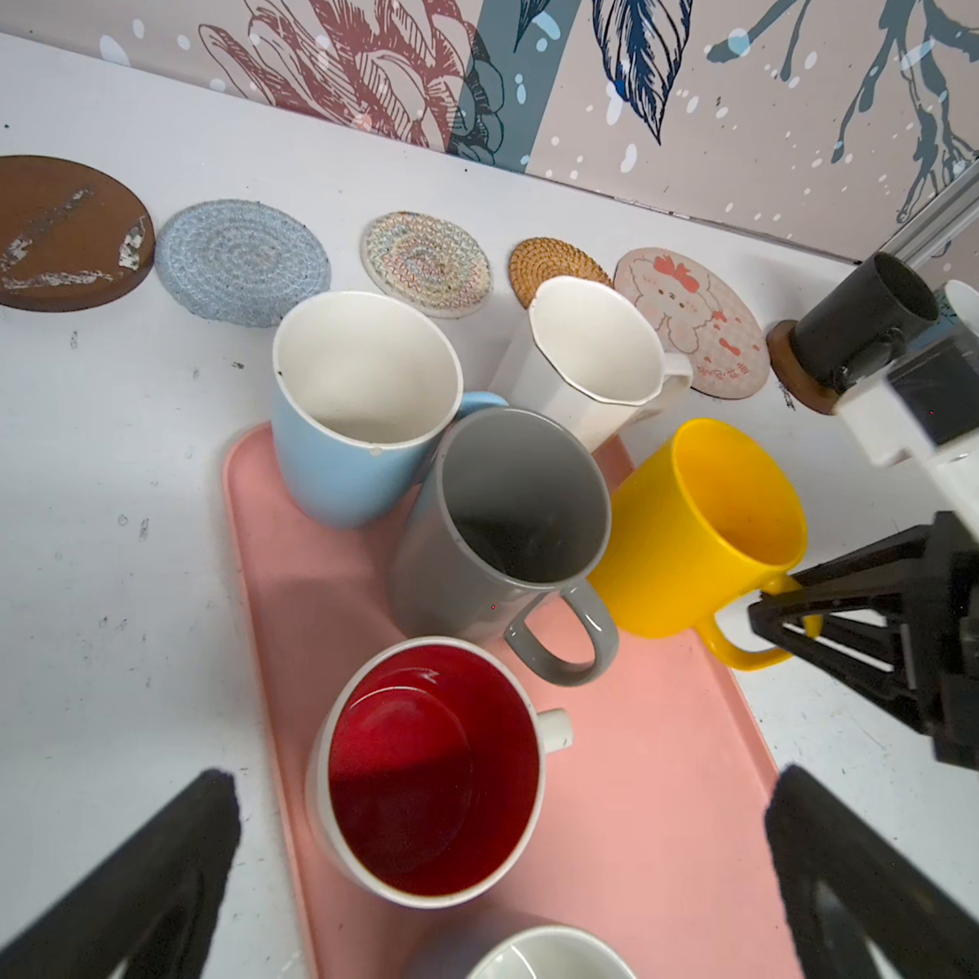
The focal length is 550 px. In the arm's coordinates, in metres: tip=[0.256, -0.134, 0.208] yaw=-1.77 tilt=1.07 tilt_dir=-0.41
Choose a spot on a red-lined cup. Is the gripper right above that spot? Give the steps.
Red-lined cup: at (431, 772)
Spot straight below the gripper: (338, 831)
Gap right in the image ≈ 0.040 m
Gap up in the image ≈ 0.022 m
Image right, in the arm's axes = (cos(yaw), sin(yaw)) = (cos(-1.77), sin(-1.77)) = (-0.198, -0.980)
Image up, in the arm's axes = (-sin(yaw), cos(yaw)) = (0.980, -0.198)
Move = gap right · image right + gap up · image up = 0.040 · (-0.198, -0.980) + 0.022 · (0.980, -0.198) = (0.014, -0.044) m
Target = tip + move = (0.256, -0.134) + (0.014, -0.044) = (0.270, -0.178) m
Length of the move = √(0.014² + (-0.044)²) = 0.046 m
Lined up (within 0.02 m)? 0.046 ≥ 0.02, so no
